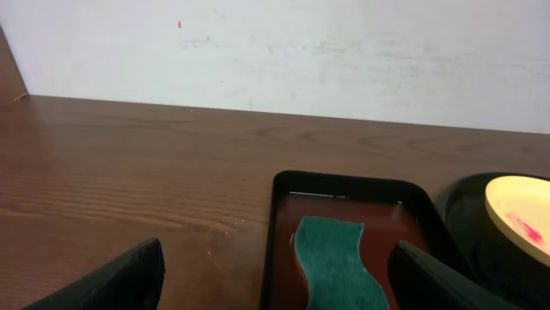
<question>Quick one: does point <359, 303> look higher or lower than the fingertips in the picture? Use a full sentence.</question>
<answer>In the picture, point <359, 303> appears lower than the fingertips.</answer>
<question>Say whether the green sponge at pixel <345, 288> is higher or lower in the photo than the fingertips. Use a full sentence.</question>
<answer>The green sponge at pixel <345, 288> is lower in the photo.</answer>
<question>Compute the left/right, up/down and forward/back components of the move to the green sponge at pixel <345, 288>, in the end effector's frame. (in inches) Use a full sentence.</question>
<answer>In the end effector's own frame, reaching the green sponge at pixel <345, 288> takes a move of 2.3 inches to the right, 5.1 inches down and 3.6 inches forward.</answer>
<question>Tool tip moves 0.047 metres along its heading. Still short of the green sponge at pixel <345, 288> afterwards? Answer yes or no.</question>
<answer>Yes.</answer>
